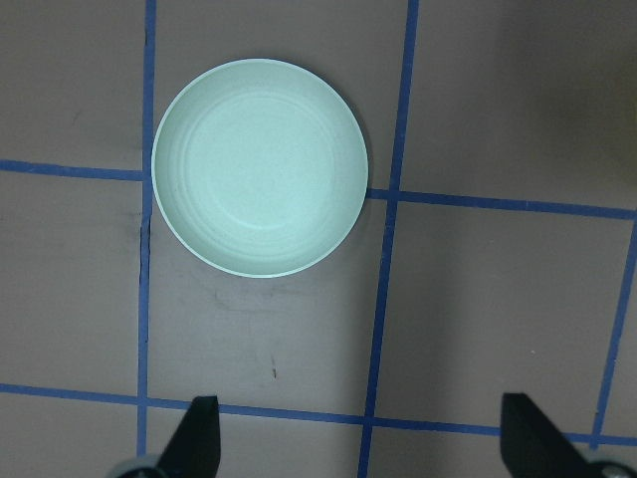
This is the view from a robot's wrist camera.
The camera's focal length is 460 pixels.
Confirm or deny: the pale green plate is wider than 5 inches. -> Yes.
How far back from the lens is the pale green plate? Answer in a sentence. -> The pale green plate sits about 17.5 inches away.
